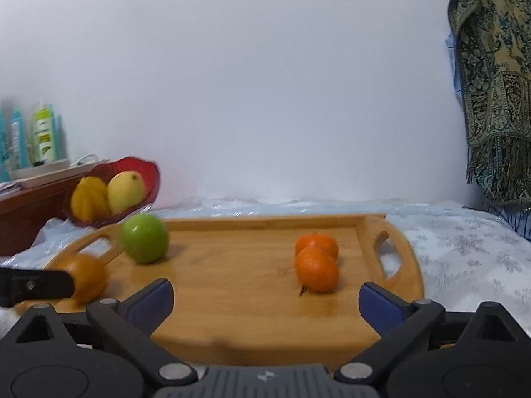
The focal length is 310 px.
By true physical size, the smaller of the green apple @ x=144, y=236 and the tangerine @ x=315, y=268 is the tangerine.
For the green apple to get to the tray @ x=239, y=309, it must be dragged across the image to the right.
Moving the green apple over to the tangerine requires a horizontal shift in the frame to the right.
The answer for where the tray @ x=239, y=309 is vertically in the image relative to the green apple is down.
